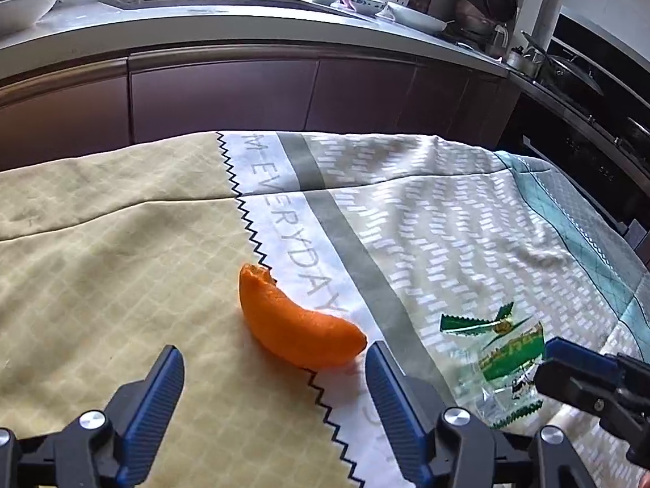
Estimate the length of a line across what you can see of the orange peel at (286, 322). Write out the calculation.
Physical size ≈ 6.5 cm
Endpoints: (238, 292), (351, 364)
Apparent size = sqrt((351 - 238)^2 + (364 - 292)^2) = 134 px
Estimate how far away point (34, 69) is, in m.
0.304
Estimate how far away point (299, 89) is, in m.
0.574
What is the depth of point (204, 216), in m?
0.224
